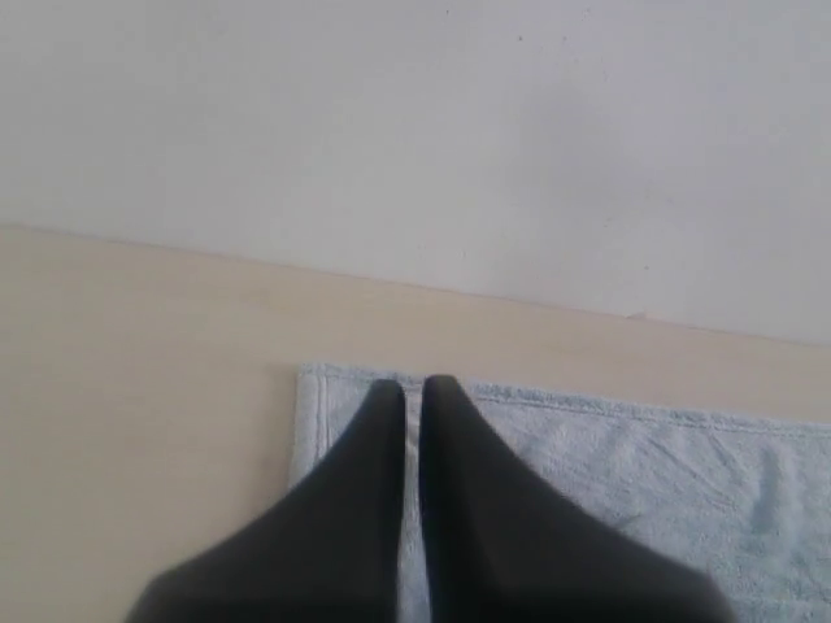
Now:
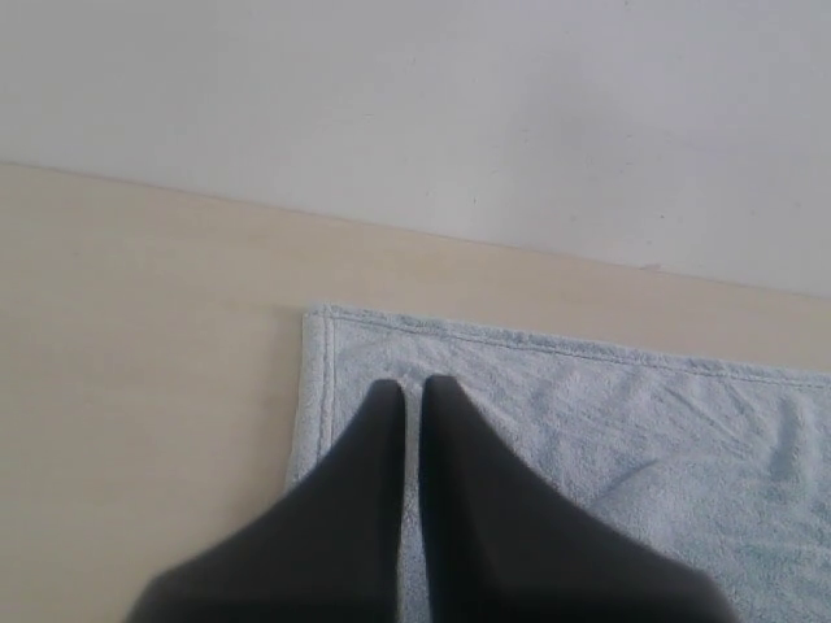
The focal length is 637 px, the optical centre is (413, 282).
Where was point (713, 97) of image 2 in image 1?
[688, 157]
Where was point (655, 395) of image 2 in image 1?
[639, 448]
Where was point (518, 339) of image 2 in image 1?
[507, 393]
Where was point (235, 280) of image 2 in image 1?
[232, 340]
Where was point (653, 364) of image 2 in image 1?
[638, 416]
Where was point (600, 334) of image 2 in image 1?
[587, 386]
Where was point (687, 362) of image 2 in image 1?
[671, 414]
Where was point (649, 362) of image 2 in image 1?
[634, 415]
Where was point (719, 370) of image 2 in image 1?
[703, 421]
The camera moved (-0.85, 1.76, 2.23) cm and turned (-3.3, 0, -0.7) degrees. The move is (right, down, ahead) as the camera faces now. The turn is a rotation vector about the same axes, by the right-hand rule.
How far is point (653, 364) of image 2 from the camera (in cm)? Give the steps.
Same point in image 1: (638, 416)
Lens distortion: small
With the camera's turn undone = (638, 416) rotated by (3.3, 0, 0.7) degrees = (634, 381)
Parallax in x = 634 - 653 = -19 px
Pixels from centre = 634 - 413 = 221 px
Depth = (focal length · move right - pixels from centre · move ahead) / parallax = (637 · (-0.85) - 221 · 2.23) / (-19) = (-541.45 - 492.83) / (-19) = -1034.28 / (-19) = 54.4 cm
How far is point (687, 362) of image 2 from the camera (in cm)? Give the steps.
Same point in image 1: (671, 414)
Lens distortion: small
With the camera's turn undone = (671, 414) rotated by (3.3, 0, 0.7) degrees = (667, 379)
Parallax in x = 667 - 687 = -20 px
Pixels from centre = 667 - 413 = 254 px
Depth = (focal length · move right - pixels from centre · move ahead) / parallax = (637 · (-0.85) - 254 · 2.23) / (-20) = (-541.45 - 566.42) / (-20) = -1107.87 / (-20) = 55.4 cm
